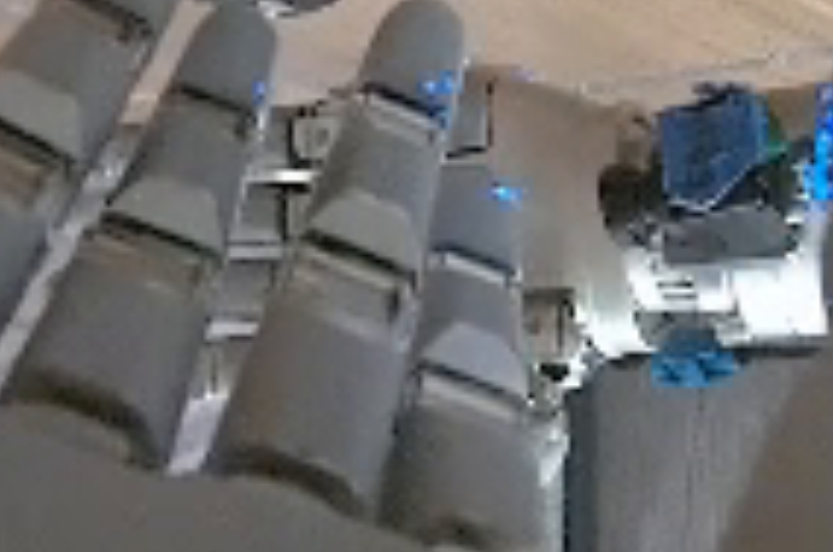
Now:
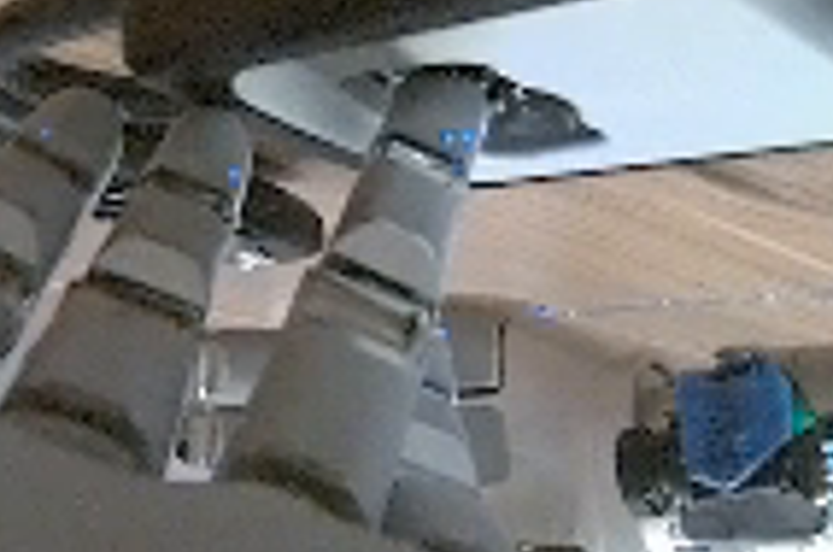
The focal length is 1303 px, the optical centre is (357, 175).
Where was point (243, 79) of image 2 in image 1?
out of view
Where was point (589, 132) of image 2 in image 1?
out of view
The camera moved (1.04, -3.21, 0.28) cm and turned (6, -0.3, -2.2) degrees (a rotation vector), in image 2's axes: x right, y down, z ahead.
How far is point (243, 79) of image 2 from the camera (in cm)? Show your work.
In image 1: out of view, so can't triangulate
Estimated depth ~ 19.2 cm
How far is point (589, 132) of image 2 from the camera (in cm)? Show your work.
In image 1: out of view, so can't triangulate
Estimated depth ~ 20.9 cm
